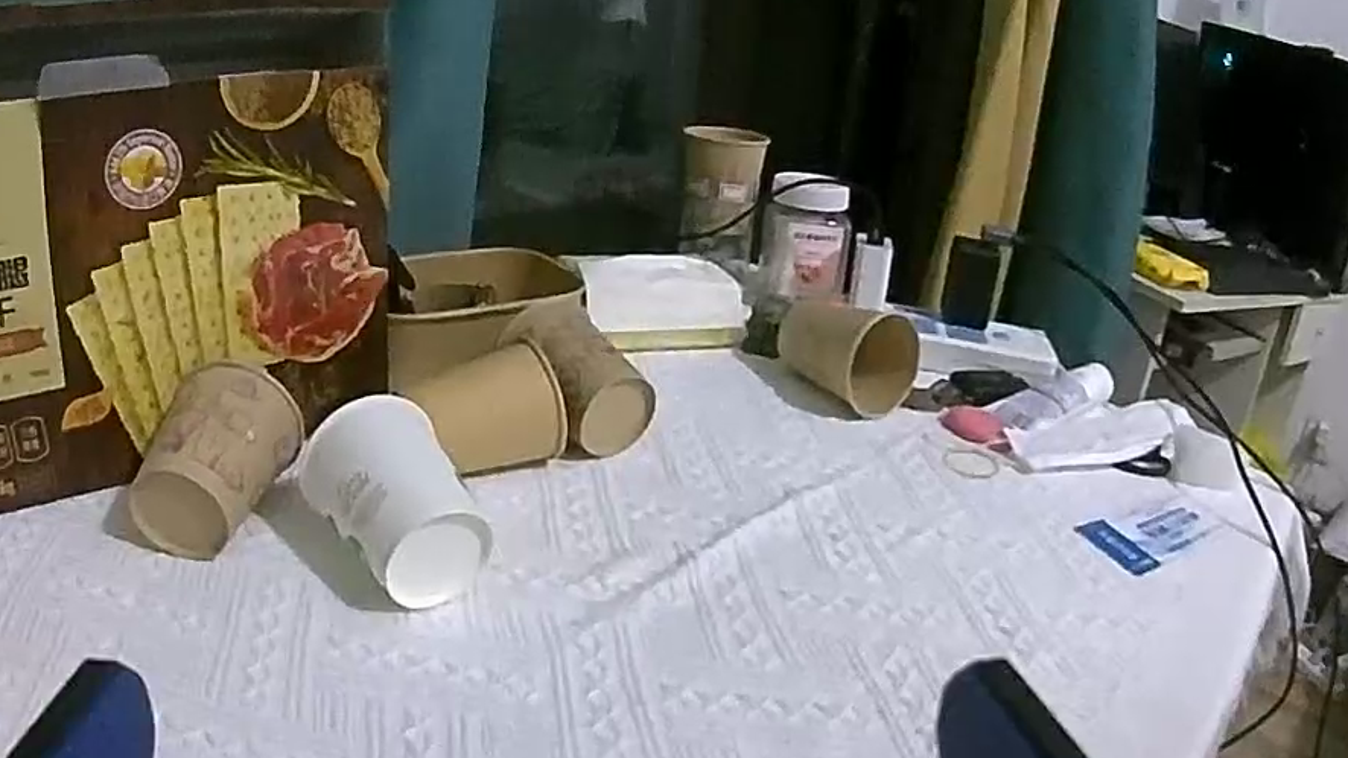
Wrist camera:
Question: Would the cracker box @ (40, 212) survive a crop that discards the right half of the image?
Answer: yes

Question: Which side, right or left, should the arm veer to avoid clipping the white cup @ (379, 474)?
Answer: right

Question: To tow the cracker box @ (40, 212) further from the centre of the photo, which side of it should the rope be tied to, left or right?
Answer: left

